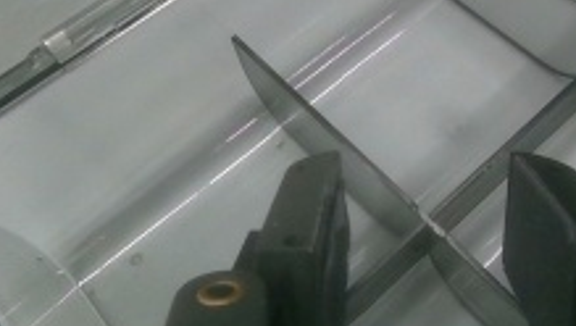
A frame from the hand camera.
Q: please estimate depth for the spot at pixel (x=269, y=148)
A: approx. 0.141 metres
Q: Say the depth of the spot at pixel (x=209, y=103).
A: approx. 0.150 metres
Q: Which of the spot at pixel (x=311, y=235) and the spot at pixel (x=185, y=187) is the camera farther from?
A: the spot at pixel (x=185, y=187)
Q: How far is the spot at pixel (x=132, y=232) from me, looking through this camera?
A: approx. 0.138 metres
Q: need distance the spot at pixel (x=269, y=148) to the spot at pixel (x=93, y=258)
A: approx. 0.047 metres
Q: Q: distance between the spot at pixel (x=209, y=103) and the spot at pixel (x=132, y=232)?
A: approx. 0.037 metres
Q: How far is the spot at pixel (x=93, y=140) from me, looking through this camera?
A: approx. 0.150 metres
